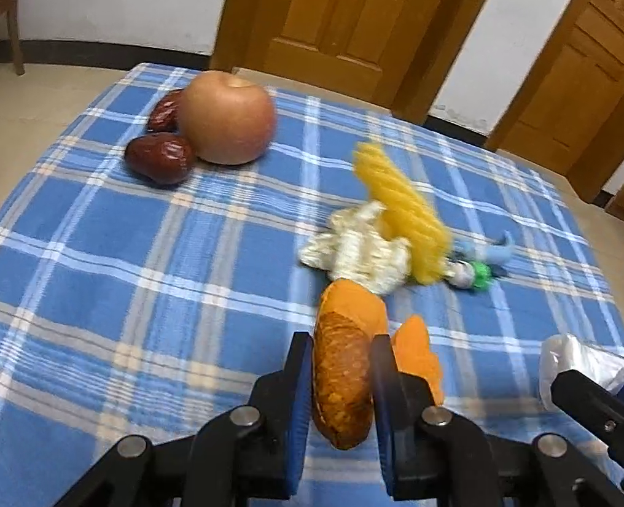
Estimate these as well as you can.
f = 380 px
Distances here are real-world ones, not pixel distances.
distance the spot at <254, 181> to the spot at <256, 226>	4.4 centimetres
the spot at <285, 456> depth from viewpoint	6.9 centimetres
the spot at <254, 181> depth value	26.6 centimetres
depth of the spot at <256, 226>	23.9 centimetres
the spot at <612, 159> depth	167.1 centimetres
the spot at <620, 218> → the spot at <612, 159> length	55.9 centimetres
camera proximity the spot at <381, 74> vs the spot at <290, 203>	the spot at <290, 203>
